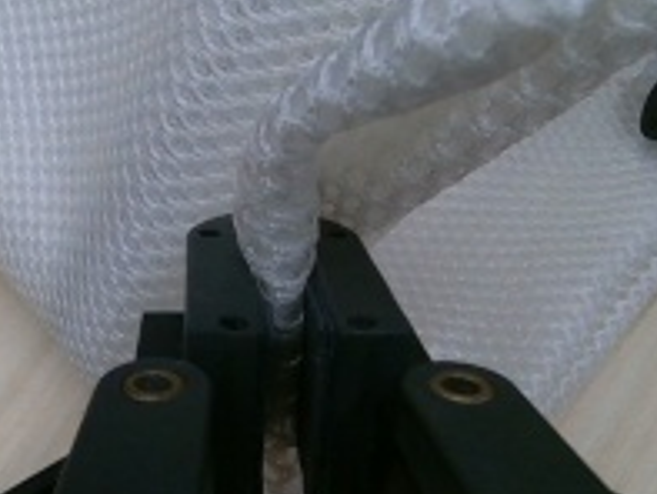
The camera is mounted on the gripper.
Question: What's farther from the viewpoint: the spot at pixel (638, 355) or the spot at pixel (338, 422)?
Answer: The spot at pixel (638, 355) sits farther back.

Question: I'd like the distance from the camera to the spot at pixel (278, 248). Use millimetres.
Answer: Somewhere near 94 mm.

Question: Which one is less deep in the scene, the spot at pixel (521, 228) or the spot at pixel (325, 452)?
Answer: The spot at pixel (325, 452).

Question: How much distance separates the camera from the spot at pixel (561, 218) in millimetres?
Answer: Roughly 191 mm from the viewpoint.

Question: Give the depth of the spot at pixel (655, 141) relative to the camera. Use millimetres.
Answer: Maybe 202 mm.

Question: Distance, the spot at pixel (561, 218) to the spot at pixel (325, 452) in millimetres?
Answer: About 126 mm.

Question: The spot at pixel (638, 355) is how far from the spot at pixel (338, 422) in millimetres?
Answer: Just about 124 mm.

